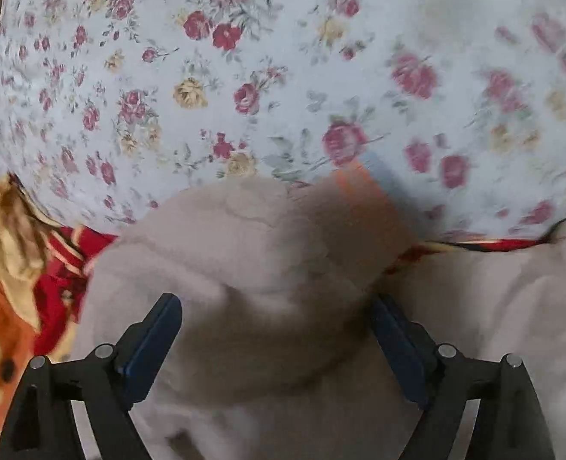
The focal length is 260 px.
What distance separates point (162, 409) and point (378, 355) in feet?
0.343

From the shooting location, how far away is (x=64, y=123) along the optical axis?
17.0 cm

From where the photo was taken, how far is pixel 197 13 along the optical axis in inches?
4.62

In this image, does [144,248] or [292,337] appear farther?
[144,248]

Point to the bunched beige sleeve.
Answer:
(245, 269)

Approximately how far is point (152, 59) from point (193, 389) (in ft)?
0.644

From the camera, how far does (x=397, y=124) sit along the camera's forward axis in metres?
0.116

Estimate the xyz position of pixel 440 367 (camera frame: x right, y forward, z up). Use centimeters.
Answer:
(5.0, 6.5, -4.4)

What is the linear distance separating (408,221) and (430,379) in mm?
93

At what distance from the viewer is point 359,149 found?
126mm

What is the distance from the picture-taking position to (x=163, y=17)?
12.2 centimetres

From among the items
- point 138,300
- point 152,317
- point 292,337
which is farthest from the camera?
point 138,300

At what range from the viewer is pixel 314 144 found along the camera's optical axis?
131mm

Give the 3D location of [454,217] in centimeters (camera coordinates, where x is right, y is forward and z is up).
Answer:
(9.9, 12.9, 0.7)

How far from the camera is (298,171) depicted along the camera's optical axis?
13.9 cm

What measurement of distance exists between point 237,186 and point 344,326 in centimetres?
8.9

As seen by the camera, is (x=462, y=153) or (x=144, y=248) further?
(x=144, y=248)

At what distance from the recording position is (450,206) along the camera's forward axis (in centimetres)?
12.7
